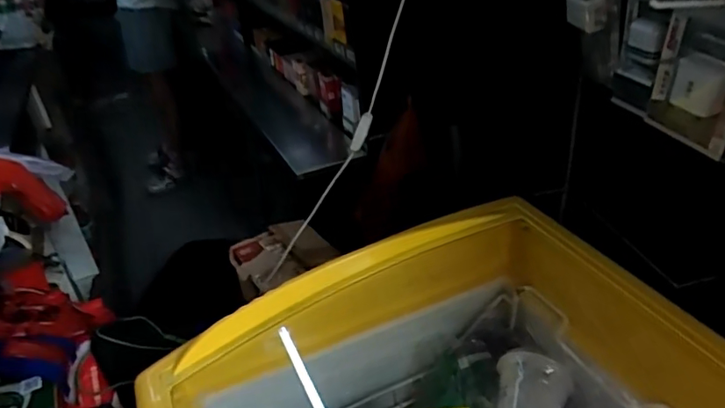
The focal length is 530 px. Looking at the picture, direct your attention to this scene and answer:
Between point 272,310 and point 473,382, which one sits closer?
point 272,310

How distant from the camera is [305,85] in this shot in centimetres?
141.2

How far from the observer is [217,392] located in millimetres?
670

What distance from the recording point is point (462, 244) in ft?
2.461

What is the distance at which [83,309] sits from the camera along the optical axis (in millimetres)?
1233

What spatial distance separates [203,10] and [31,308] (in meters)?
1.318

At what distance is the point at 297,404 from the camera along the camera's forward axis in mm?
706

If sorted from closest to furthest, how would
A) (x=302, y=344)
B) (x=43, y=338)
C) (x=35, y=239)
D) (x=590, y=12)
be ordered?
1. (x=590, y=12)
2. (x=302, y=344)
3. (x=43, y=338)
4. (x=35, y=239)

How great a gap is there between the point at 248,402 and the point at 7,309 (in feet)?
1.951

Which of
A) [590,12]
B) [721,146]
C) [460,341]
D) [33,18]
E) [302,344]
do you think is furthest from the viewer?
[33,18]

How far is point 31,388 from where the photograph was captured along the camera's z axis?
2.700 feet

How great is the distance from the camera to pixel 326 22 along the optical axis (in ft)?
3.722

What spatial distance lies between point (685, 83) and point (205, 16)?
179.0cm

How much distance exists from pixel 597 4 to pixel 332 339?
0.539 meters

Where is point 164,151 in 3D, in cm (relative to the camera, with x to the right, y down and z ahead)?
(-100.2, -26.5, 267.3)

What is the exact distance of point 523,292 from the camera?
78.2 centimetres

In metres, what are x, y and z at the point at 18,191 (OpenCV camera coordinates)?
(-0.674, -0.025, 1.036)

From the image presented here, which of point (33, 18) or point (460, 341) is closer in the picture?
point (460, 341)

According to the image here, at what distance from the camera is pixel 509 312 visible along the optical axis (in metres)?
0.800

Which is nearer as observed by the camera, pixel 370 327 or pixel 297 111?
pixel 370 327

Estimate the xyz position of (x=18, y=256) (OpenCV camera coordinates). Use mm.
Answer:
(-804, 122, 1235)

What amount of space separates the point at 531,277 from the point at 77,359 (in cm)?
79.9

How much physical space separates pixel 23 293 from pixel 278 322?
74.7 centimetres
